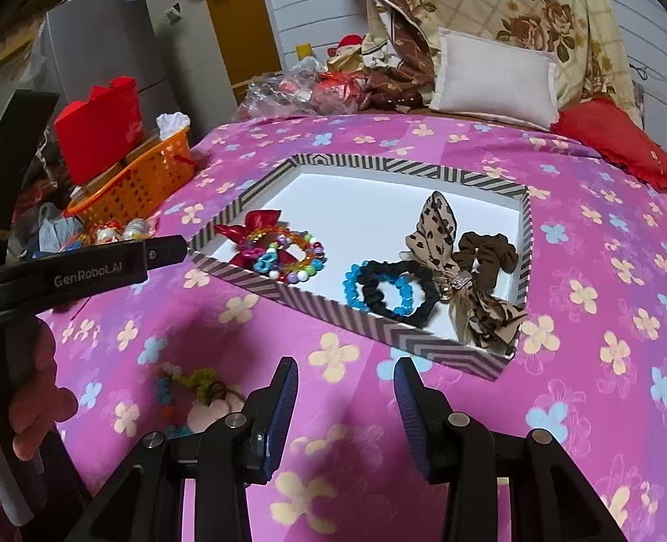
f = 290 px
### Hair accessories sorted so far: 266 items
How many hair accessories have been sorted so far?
266 items

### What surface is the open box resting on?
A bed with a purple floral cover.

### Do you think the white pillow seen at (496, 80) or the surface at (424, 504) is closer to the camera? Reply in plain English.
It looks like the surface at (424, 504) is nearer.

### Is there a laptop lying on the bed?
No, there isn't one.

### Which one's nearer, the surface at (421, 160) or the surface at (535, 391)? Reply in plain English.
The surface at (535, 391) is nearer.

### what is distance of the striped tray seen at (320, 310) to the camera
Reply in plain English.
About 21.6 centimetres from the camera.

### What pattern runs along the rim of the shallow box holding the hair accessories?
The rim has a dark and light zigzag striped pattern.

